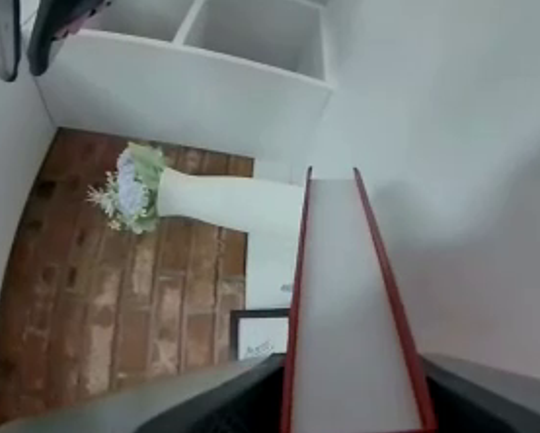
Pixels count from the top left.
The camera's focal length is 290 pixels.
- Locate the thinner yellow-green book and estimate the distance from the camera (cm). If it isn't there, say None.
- None
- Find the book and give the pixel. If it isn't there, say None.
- (349, 338)
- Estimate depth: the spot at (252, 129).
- 57.5 cm
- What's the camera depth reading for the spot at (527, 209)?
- 13.7 cm
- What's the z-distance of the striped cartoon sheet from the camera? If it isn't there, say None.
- None
